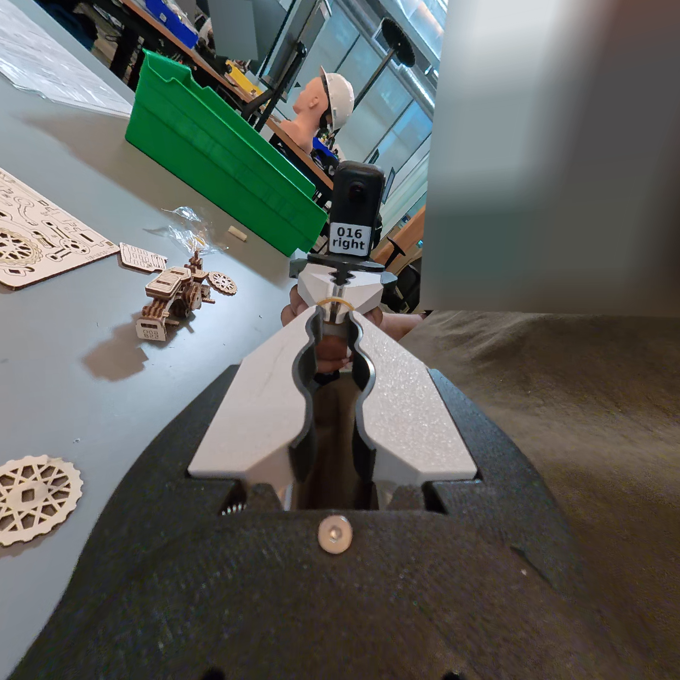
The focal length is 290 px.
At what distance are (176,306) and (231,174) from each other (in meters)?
0.28

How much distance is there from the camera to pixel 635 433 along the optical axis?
0.402 feet

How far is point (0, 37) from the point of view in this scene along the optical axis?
329 millimetres

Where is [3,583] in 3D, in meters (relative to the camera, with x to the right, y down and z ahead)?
(-0.113, 0.082, 0.096)

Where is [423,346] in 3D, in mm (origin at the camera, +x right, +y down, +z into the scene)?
(78, 6, 268)

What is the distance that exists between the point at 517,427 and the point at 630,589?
6.8 cm

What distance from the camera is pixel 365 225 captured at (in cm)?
27.0

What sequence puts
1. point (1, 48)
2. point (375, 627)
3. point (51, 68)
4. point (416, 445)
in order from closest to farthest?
point (375, 627) → point (416, 445) → point (1, 48) → point (51, 68)

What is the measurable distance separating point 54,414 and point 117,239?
0.17m

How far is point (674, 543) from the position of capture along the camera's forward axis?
96 mm

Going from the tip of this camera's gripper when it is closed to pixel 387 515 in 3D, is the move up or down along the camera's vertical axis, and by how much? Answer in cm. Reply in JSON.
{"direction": "down", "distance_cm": 4.7}

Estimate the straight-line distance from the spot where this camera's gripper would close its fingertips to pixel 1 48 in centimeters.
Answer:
50.7

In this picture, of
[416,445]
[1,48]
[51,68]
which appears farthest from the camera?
[51,68]

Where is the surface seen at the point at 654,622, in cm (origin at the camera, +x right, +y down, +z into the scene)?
(9.9, 8.9, 9.0)

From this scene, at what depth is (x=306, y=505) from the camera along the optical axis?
191mm

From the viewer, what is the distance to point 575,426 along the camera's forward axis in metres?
0.14

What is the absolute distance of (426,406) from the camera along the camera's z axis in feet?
0.27

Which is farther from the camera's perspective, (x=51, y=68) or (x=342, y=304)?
(x=51, y=68)

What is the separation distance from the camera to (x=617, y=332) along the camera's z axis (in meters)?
0.15

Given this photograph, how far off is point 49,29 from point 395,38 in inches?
118.83

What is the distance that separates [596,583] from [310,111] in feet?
6.08

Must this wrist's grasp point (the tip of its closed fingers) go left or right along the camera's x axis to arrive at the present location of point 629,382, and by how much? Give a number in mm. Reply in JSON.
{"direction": "right", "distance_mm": 141}

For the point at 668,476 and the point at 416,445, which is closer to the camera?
the point at 416,445

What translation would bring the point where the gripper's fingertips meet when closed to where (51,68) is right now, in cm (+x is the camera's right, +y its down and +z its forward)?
(-36.8, -33.1, 21.0)

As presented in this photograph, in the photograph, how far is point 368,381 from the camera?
0.318 ft

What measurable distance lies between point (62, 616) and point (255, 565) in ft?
0.10

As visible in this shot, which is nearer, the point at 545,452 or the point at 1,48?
the point at 545,452
